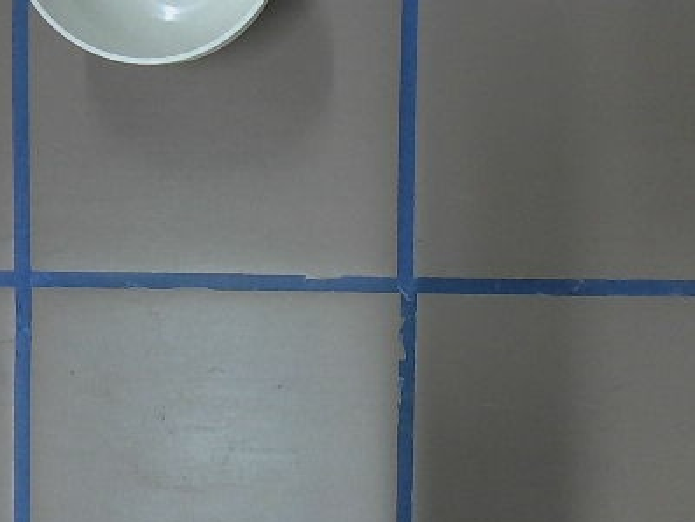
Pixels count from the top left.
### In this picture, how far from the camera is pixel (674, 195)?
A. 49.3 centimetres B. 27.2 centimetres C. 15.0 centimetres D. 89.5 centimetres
A. 49.3 centimetres

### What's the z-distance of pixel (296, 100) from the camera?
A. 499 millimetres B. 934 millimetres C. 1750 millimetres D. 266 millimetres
A. 499 millimetres

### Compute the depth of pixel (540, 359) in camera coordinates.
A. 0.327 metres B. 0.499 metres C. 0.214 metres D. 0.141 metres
B. 0.499 metres

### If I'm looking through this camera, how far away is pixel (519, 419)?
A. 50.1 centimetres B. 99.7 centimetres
A. 50.1 centimetres

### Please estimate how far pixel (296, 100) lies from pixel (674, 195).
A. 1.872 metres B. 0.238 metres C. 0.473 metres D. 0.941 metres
B. 0.238 metres

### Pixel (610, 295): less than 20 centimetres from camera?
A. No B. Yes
A. No

